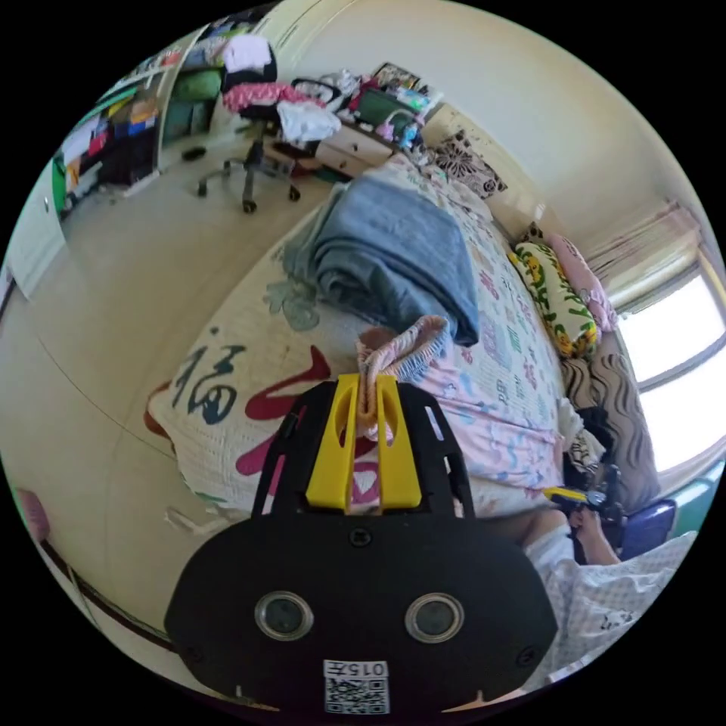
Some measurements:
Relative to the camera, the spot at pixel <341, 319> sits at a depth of 32.9 cm.
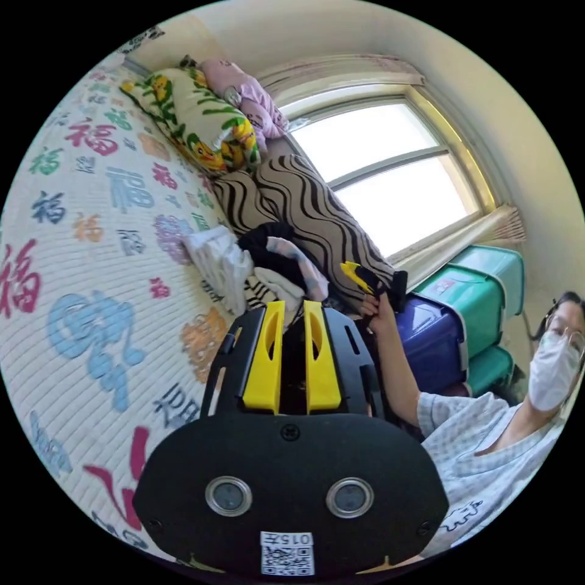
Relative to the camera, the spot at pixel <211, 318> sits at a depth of 40.9 cm.
